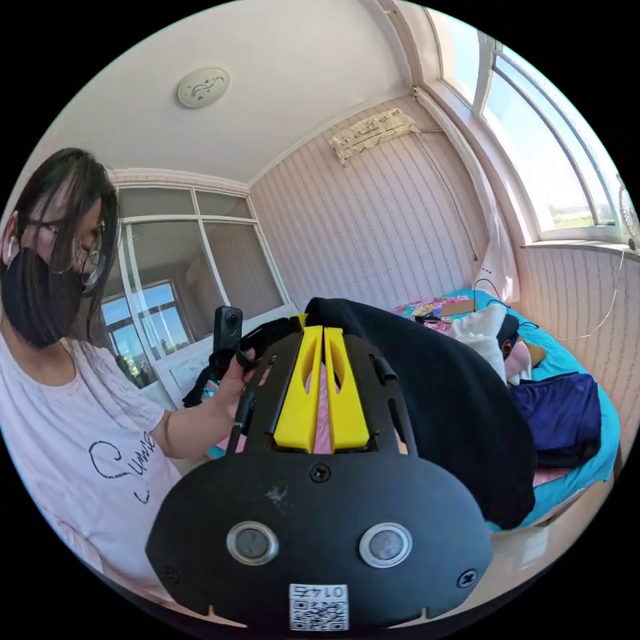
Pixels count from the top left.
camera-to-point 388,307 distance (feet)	7.4
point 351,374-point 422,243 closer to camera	point 351,374
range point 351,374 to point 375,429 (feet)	0.1
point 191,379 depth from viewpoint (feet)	5.5
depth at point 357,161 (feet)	5.9
